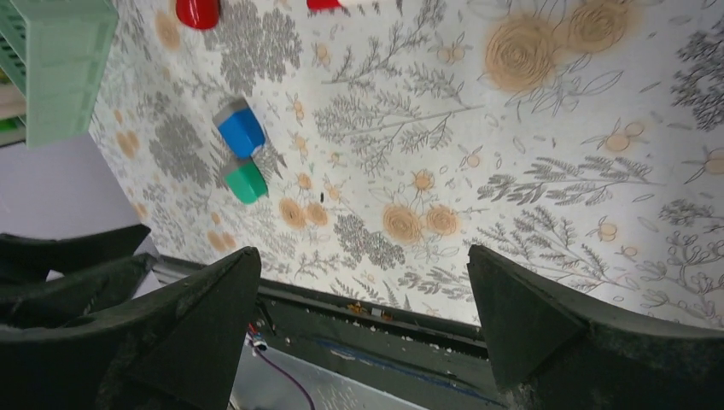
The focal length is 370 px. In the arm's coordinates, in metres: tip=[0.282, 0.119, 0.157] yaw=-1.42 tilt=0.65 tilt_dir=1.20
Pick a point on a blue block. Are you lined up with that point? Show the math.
Blue block: pixel (235, 120)
Spot straight below the gripper: (486, 134)
Offset right in the picture ~ -0.244 m
Offset up in the picture ~ -0.027 m (as if seen from straight overhead; perspective puts the point's pixel above the landing spot)
Picture right, in the arm's axes = (cos(yaw), sin(yaw)) = (cos(-1.42), sin(-1.42)) = (0.150, -0.989)
Picture up, in the arm's axes = (-sin(yaw), cos(yaw)) = (0.989, 0.150)
Move = offset right * picture right + offset up * picture up = -0.244 * (0.150, -0.989) + (-0.027) * (0.989, 0.150) = (-0.063, 0.237) m
Target = tip + move = (0.282, 0.119) + (-0.063, 0.237) = (0.219, 0.356) m
Length of the move = sqrt((-0.063)**2 + 0.237**2) = 0.245 m
Lined up (within 0.02 m)? 0.245 >= 0.02, so no
